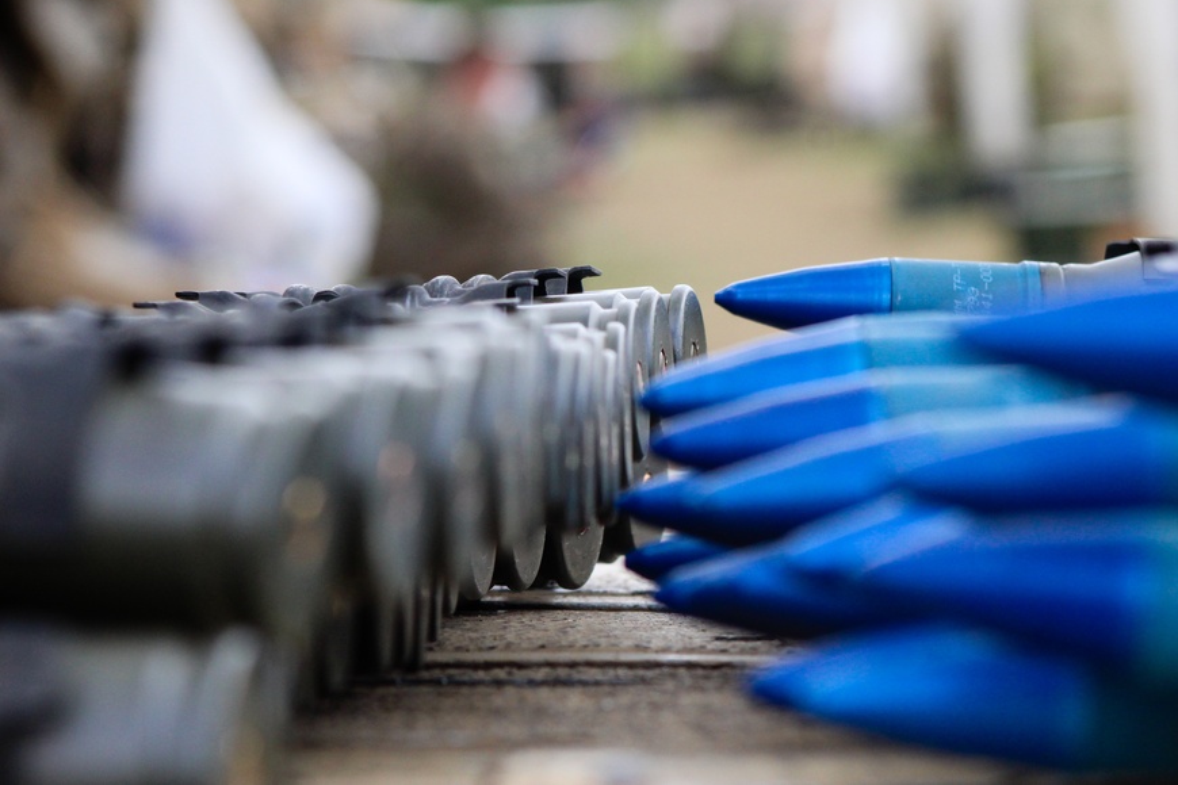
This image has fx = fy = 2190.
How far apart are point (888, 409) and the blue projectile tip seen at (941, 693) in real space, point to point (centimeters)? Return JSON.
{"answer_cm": 5.4}
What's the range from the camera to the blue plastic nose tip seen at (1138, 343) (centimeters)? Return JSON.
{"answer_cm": 38.5}
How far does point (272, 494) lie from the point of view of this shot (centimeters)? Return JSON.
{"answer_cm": 37.3}
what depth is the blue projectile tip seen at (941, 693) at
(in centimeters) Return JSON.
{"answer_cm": 38.6}
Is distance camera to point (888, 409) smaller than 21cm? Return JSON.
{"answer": false}
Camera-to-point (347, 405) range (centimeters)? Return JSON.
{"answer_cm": 37.7}
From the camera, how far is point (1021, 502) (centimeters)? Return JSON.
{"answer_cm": 38.6}
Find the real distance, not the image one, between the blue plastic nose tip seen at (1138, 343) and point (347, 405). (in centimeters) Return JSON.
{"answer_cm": 13.9}
